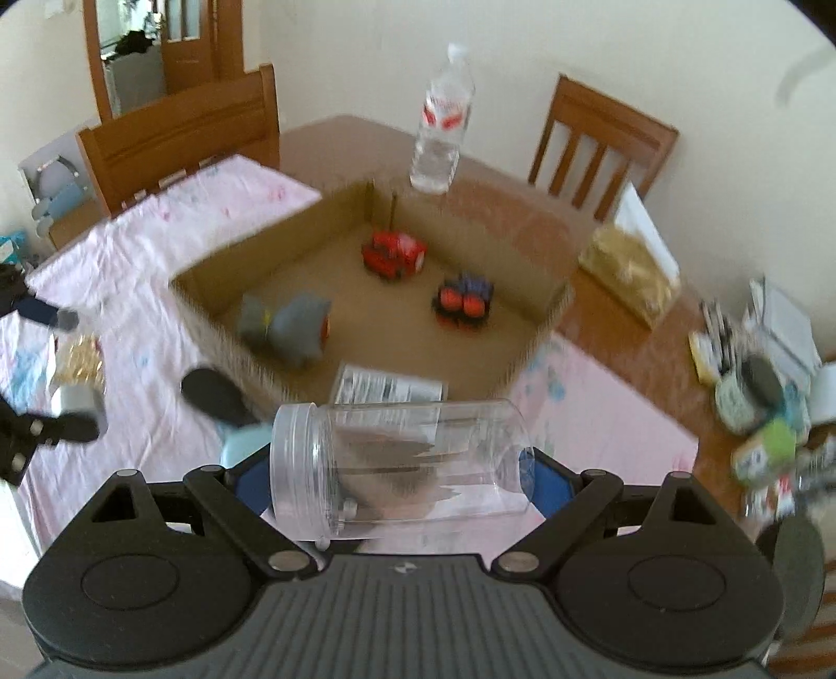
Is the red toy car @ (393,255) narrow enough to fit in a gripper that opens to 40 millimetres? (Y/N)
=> N
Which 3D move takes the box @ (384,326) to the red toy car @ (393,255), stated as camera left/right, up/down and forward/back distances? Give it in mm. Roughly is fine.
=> right: 7 millimetres, up: 70 millimetres and forward: 15 millimetres
